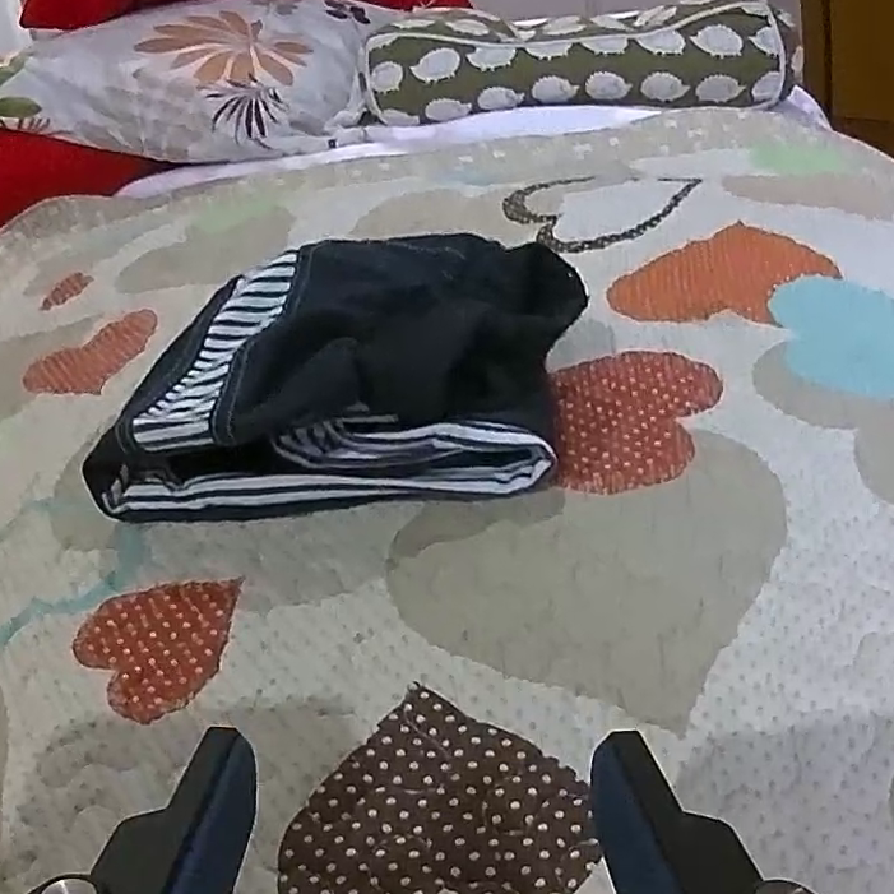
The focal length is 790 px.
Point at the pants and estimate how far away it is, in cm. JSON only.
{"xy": [343, 390], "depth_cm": 25.8}
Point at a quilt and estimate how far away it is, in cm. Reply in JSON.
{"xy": [879, 684], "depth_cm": 18.6}
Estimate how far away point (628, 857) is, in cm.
10.0
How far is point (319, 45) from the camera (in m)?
0.75
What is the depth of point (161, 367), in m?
0.31
